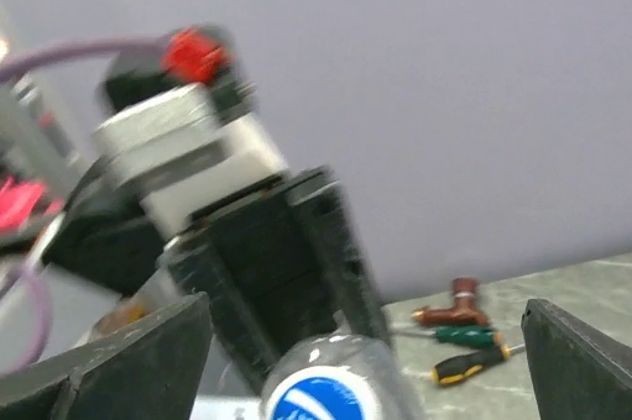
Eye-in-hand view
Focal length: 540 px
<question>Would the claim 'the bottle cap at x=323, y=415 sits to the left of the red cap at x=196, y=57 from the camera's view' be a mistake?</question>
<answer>yes</answer>
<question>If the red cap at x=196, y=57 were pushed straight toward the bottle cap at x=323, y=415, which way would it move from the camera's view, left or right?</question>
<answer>right</answer>
